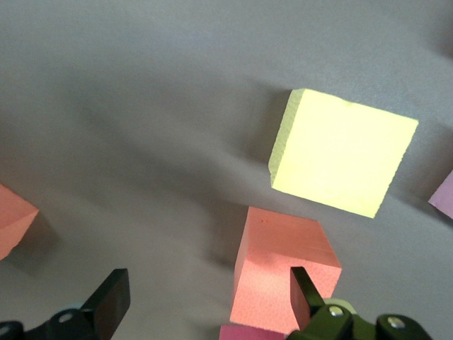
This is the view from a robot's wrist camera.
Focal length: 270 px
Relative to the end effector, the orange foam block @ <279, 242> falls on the right.
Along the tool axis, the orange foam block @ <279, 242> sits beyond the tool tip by 21mm.
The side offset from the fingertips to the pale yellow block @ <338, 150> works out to 71mm right.
